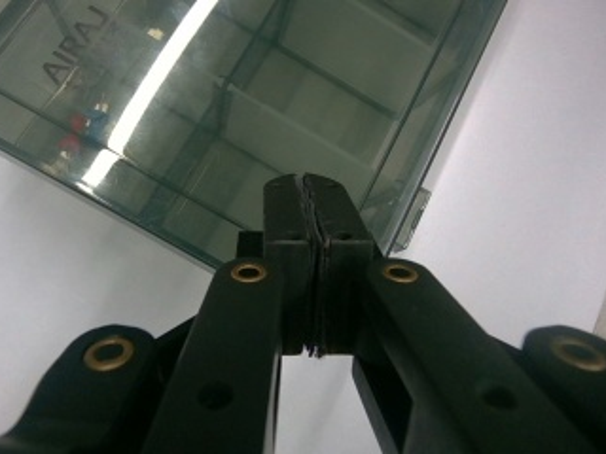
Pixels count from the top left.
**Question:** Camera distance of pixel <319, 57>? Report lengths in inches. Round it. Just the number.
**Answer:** 7

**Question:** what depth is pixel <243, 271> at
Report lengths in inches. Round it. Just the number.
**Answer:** 3

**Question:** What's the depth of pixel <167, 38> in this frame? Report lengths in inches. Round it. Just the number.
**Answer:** 6

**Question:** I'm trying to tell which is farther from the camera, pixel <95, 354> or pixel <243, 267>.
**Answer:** pixel <243, 267>

